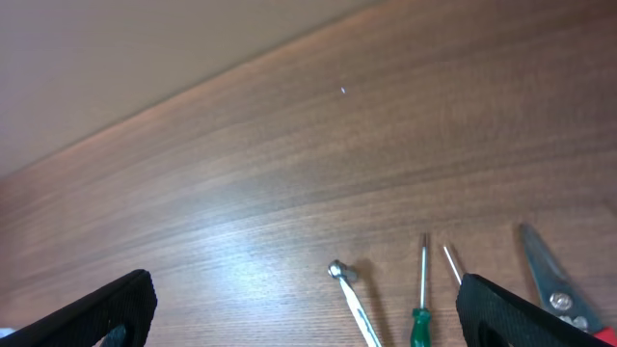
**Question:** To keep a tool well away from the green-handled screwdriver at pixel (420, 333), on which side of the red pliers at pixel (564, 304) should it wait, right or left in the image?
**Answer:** right

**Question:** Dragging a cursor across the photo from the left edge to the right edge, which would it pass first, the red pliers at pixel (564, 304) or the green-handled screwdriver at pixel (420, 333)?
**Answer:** the green-handled screwdriver

